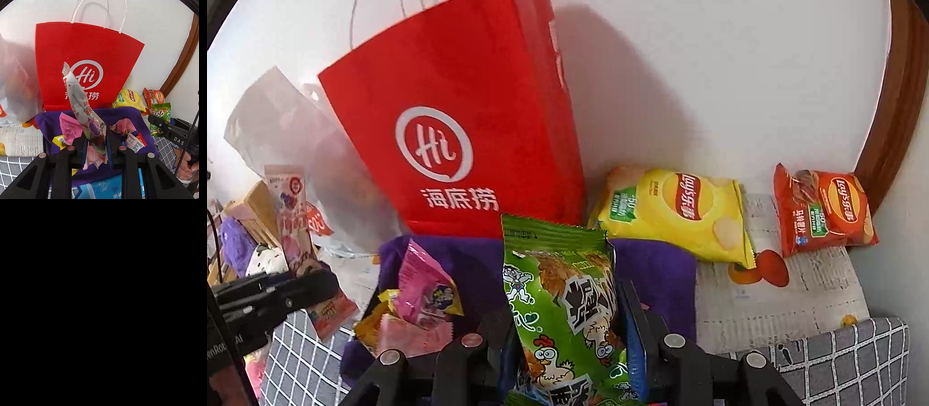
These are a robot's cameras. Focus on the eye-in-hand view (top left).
nearer the camera, point (116, 132) or the long silver packet at (82, 107)	long silver packet at (82, 107)
point (81, 146) range from camera (metres)	0.079
point (106, 141) range from camera (metres)	0.101
point (116, 132) to point (51, 90) straight line (metres)	0.233
estimated depth of point (124, 73) (metres)	0.232
the long silver packet at (82, 107)–point (106, 141) distance (metres)	0.049
point (51, 90) depth (metres)	0.215
point (32, 81) depth (metres)	0.222
